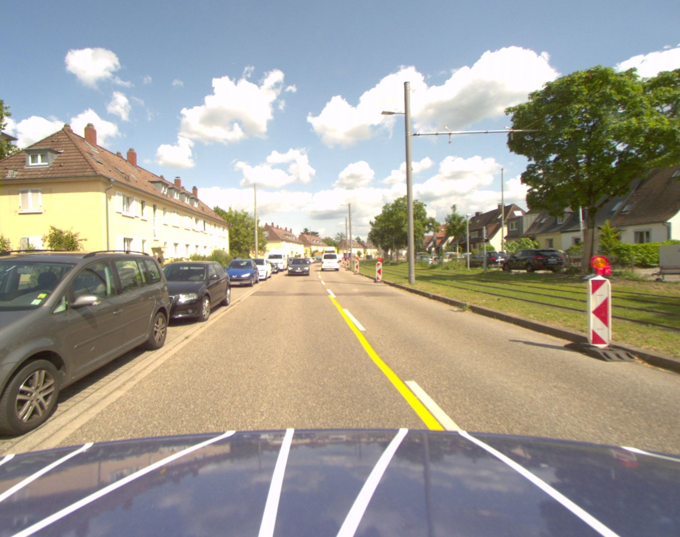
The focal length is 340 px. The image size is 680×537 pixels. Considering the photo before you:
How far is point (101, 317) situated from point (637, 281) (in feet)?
61.6

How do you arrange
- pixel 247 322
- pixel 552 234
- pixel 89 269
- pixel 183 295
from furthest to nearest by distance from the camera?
pixel 552 234 → pixel 247 322 → pixel 183 295 → pixel 89 269

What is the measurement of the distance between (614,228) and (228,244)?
134ft

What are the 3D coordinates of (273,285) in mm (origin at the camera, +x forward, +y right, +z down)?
(19071, -4027, 993)

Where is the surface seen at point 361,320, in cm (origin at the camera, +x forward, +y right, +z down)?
(852, 44, 128)

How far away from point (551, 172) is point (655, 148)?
15.8 feet

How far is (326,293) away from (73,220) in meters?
16.1

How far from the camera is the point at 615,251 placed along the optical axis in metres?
27.6

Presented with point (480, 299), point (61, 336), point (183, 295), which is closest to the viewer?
point (61, 336)

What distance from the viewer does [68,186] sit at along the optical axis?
691 inches

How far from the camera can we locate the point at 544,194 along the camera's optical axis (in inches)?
921

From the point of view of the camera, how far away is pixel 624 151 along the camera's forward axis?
2095cm

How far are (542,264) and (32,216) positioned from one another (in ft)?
104

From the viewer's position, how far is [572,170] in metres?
19.9

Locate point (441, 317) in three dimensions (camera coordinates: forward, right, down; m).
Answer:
(9.08, 2.48, 1.23)

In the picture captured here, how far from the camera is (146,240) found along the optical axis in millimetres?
23158

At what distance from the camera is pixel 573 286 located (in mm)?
15728

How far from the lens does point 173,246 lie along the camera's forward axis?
2753 centimetres

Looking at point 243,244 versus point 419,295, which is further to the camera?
point 243,244

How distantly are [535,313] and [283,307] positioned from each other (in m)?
6.87

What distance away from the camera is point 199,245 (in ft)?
113

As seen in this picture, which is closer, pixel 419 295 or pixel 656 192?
pixel 419 295

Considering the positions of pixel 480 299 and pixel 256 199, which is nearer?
pixel 480 299
